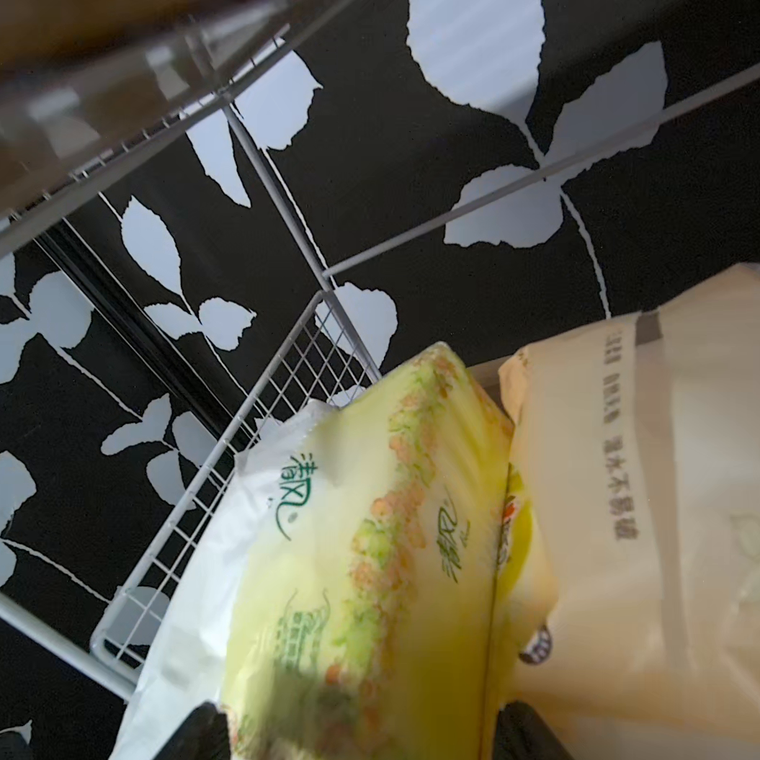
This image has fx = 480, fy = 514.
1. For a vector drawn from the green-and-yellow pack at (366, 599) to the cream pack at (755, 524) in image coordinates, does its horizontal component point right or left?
right
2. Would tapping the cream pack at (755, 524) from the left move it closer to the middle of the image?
no
